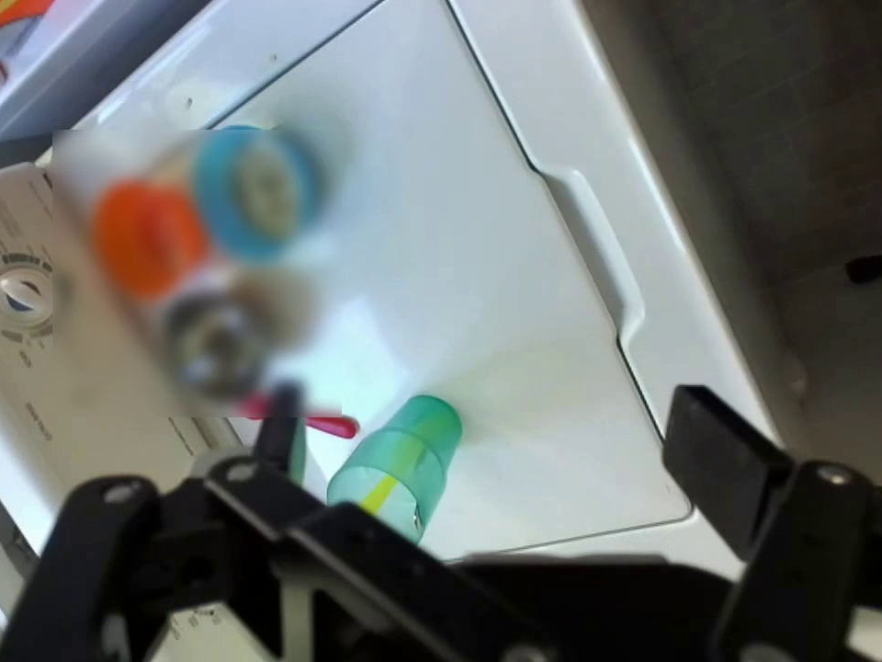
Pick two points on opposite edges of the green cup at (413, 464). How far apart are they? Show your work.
Real span ≈ 7.7 cm
Edges: (363, 440), (445, 480)
Span in the image = √((445 - 363)² + (480 - 440)²) = 91 px
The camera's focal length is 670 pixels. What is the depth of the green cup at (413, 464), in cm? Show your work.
Distance from the camera = focal length · real span / span in the image = 670 · 7.7 / 91 = 56.7 cm
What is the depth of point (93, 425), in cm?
71.9
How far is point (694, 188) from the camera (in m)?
0.58
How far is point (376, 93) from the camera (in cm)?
56.0
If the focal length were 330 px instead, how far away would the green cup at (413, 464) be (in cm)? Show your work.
Distance from the camera = focal length · real span / span in the image = 330 · 7.7 / 91 = 27.9 cm
